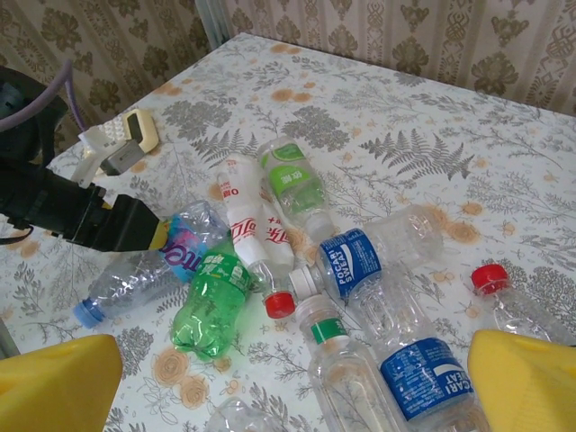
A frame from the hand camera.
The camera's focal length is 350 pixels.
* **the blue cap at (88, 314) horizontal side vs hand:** left
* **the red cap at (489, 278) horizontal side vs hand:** right
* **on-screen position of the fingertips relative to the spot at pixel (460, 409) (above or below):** above
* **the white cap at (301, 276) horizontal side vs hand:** right
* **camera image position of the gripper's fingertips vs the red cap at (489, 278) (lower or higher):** lower
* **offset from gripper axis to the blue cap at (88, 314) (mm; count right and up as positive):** [-230, -199]
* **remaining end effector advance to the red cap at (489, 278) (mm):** 206
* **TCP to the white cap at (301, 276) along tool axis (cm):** 23
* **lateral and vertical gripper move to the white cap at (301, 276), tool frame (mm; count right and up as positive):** [11, -138]
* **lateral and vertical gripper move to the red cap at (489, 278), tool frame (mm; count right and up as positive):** [191, -124]
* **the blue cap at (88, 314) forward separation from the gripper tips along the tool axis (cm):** 25
